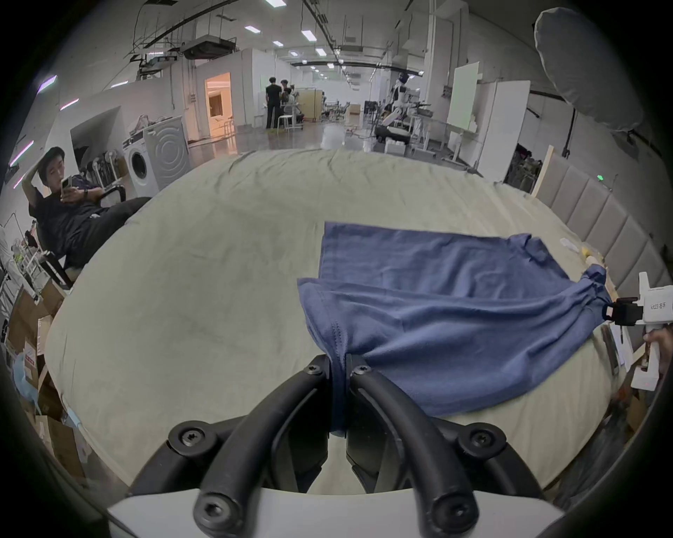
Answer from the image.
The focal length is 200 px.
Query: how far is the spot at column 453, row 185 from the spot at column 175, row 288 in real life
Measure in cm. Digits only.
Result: 84.4
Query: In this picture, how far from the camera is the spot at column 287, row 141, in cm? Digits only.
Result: 345.3
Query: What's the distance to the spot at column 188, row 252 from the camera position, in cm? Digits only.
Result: 30.3
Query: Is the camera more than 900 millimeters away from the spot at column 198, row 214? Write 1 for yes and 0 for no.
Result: 0
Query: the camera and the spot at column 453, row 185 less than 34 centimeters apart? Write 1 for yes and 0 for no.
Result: 0
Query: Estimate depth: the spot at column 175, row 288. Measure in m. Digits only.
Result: 0.246
